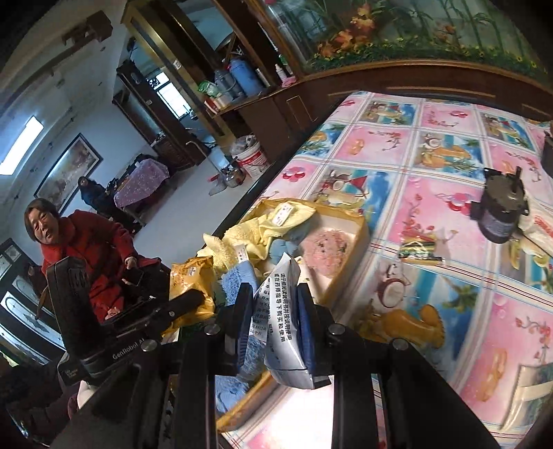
The patterned tabletop @ (432,179) or the white printed pouch @ (280,331): which one is farther away from the camera? -> the patterned tabletop
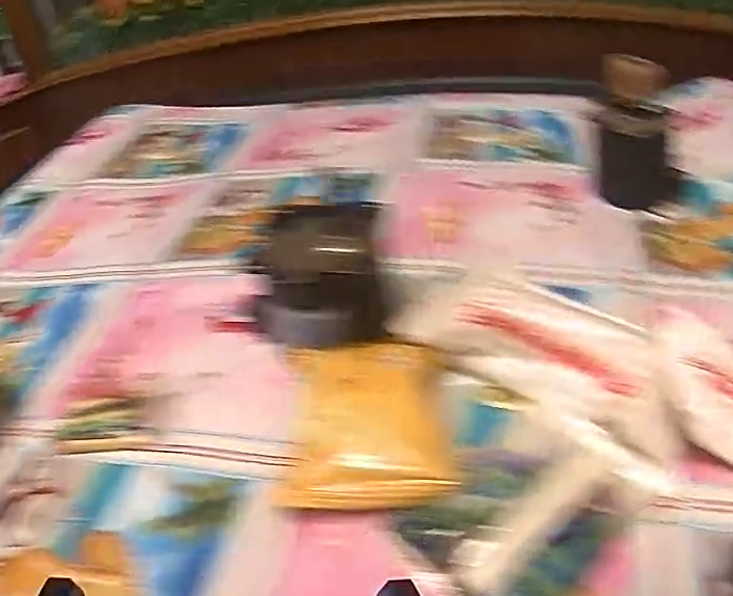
The point at (350,302) or the point at (380,38): which one is farther away from the camera? -> the point at (380,38)
